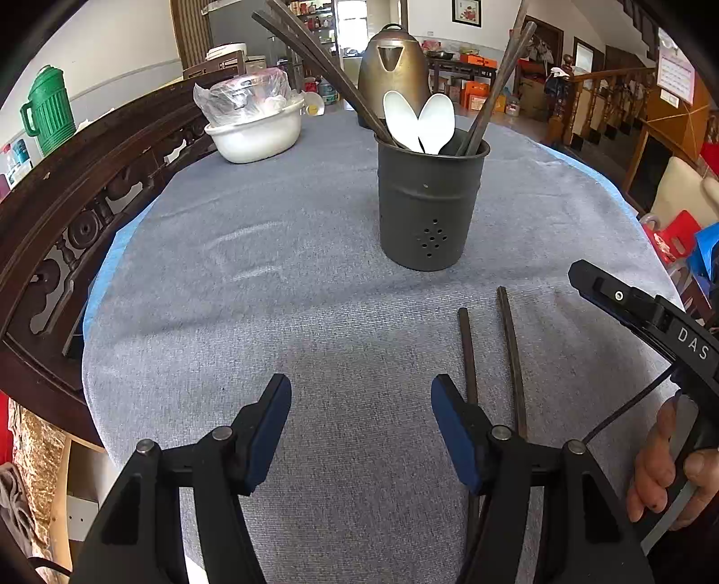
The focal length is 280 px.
> Is the point at <513, 421> or is the point at <486, 472> the farther one from the camera?
point at <513, 421>
> Could you estimate how far the plastic bag at pixel <246, 97> is from the camera? Measure in mm. Number only. If it isn't there, say "missing".
303
> I need the actual distance from the dark metal utensil holder at pixel <429, 207> to the point at <467, 111>, not the on-screen one. Measure in mm. Number only. If it isn't there, say "missing".
3994
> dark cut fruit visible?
nope
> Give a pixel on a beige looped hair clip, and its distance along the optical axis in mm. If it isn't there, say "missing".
missing
> Measure the straight-line distance from the point at <446, 167> to the point at <318, 116>. Measure in mm. Number only.
587
